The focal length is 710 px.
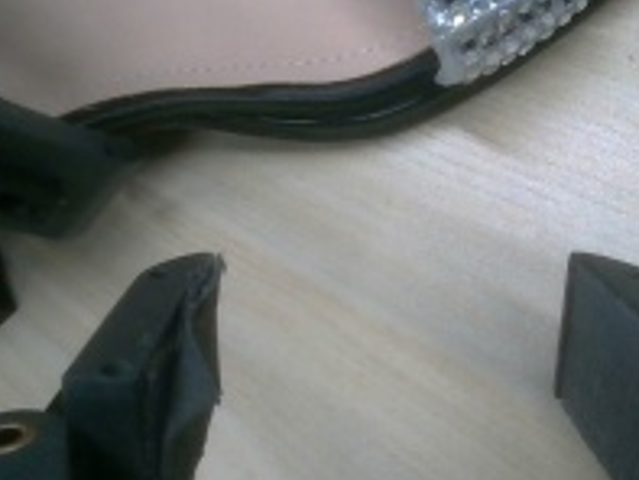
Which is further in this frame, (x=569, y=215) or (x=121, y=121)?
(x=121, y=121)

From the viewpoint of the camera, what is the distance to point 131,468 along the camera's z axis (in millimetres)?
69

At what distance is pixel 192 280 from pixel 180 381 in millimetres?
17

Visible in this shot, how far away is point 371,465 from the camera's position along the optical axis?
13.0 cm

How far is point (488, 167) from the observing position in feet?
0.444

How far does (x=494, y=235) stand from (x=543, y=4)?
4.3 cm

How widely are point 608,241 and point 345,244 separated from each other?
0.049 meters

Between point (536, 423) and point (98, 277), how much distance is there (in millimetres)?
101

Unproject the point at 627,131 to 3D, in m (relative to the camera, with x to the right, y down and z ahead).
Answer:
(0.056, -0.020, 0.127)

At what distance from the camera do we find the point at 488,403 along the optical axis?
0.410ft

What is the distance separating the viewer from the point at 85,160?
0.442 feet

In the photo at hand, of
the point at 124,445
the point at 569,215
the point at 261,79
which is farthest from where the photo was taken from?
the point at 261,79

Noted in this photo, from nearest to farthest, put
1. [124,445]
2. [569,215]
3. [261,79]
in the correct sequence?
[124,445] → [569,215] → [261,79]

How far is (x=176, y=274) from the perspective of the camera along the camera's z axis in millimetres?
95

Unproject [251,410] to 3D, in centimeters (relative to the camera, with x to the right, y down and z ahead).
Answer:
(-1.4, 3.4, 14.2)

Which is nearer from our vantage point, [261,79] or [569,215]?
[569,215]

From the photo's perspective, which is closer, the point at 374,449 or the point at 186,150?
the point at 374,449

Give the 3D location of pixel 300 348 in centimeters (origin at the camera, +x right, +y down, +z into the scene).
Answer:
(-0.4, 2.2, 14.1)

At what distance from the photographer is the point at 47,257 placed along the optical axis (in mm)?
171

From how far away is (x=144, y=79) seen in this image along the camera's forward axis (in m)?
0.154

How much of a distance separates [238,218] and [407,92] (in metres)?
0.045

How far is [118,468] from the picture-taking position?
69mm

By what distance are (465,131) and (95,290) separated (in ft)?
0.296
